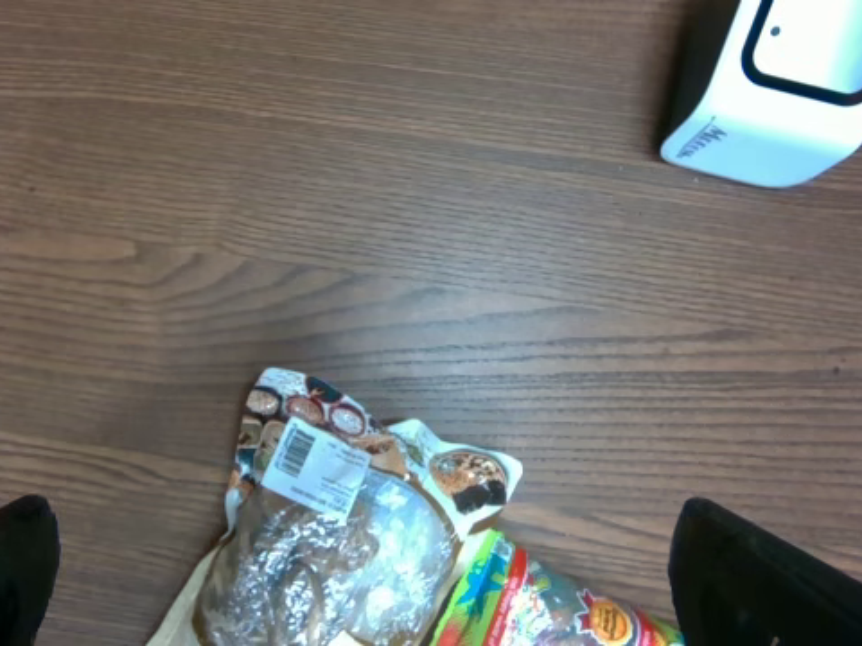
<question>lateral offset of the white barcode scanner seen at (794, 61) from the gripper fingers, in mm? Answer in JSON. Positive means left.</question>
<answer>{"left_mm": -225}</answer>
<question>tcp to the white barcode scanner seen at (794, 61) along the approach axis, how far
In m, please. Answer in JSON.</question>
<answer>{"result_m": 0.255}</answer>
